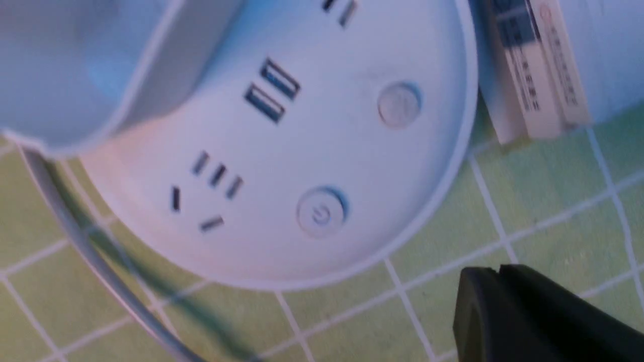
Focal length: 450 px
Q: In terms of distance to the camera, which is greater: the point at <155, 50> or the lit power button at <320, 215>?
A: The lit power button at <320, 215>.
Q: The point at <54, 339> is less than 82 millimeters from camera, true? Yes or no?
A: No.
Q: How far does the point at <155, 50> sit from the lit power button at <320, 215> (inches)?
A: 3 inches.
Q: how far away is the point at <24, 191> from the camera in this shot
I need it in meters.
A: 0.17 meters.
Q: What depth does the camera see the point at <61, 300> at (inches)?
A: 7 inches.
